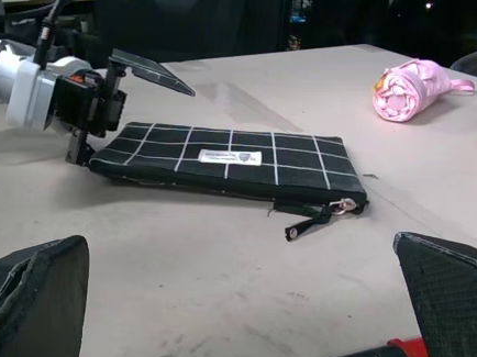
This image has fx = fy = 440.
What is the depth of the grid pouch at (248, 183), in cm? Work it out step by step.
Actual size ~ 21.6 cm
Opposite edges: (95, 172), (364, 192)
Size in pixels = sqrt((364 - 95)**2 + (192 - 172)**2) = 270 px
Distance from the camera = focal length * actual size / size in pixels = 440 * 21.6 / 270 = 35.2 cm
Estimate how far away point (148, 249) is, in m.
0.291
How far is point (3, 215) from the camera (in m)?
0.331
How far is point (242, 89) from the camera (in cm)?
61.0
